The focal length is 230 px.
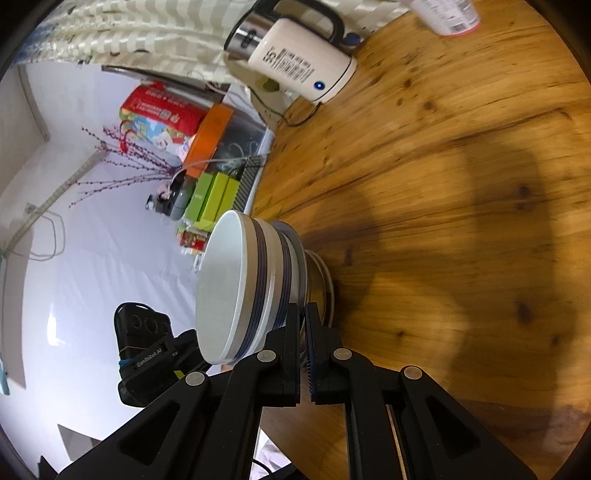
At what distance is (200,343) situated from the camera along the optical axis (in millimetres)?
164

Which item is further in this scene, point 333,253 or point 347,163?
point 347,163

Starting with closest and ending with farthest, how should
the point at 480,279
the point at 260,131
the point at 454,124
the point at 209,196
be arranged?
the point at 480,279 → the point at 454,124 → the point at 209,196 → the point at 260,131

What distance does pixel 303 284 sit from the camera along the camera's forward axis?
135mm

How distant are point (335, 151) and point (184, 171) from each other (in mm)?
580

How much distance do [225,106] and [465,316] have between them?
32.57 inches

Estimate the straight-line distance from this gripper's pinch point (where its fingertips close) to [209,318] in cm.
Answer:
8.7

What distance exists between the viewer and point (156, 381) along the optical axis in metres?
0.178

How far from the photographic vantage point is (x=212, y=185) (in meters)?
0.620

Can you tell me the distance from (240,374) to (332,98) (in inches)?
17.83

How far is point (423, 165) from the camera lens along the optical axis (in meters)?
0.170

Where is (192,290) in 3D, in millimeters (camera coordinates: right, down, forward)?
(-573, 220, 1171)

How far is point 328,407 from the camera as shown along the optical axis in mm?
181

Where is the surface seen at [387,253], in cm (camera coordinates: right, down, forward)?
(8.0, 0.2, 18.5)

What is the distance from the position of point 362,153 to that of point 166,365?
31.7 centimetres

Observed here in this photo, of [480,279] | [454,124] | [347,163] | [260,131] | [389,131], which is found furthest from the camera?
[260,131]

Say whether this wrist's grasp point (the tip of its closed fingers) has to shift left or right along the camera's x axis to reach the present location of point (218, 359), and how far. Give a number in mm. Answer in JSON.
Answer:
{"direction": "left", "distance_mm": 52}

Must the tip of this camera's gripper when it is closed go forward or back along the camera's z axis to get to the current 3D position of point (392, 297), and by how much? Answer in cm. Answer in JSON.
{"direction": "forward", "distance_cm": 4.0}

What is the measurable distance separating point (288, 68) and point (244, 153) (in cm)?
41.4

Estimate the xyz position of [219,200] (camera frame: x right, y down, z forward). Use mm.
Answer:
(-219, -145, 622)

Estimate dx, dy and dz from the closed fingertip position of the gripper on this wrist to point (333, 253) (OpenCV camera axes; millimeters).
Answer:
(41, -34, 118)

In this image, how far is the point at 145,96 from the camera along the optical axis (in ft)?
1.650

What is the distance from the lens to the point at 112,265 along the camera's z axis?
3.011ft

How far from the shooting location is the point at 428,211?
0.158 m

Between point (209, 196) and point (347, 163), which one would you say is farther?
point (209, 196)

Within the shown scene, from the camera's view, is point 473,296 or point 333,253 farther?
point 333,253

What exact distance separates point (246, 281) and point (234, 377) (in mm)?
57
